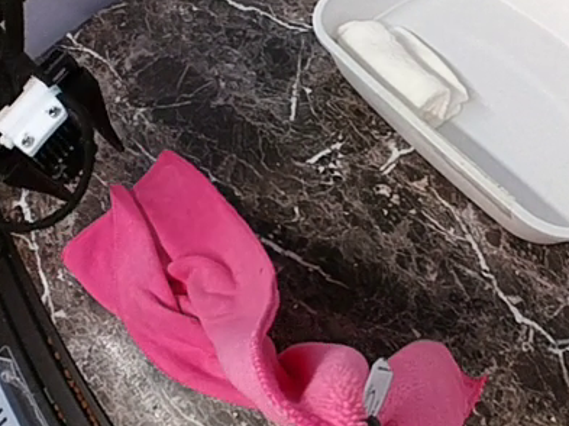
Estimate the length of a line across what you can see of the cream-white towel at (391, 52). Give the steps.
True size: about 13.9 cm
Edge pixels: (355, 20), (458, 112)
Size in the image = sqrt((458 - 355)^2 + (112 - 20)^2) = 138 px
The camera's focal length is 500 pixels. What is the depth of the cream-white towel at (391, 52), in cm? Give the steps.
Distance = focal length * true size / size in the image = 500 * 13.9 / 138 = 50.4 cm
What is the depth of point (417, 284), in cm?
41.6
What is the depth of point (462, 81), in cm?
51.0
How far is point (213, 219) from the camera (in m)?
0.432
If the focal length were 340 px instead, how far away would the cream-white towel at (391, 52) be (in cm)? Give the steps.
Distance = focal length * true size / size in the image = 340 * 13.9 / 138 = 34.2 cm
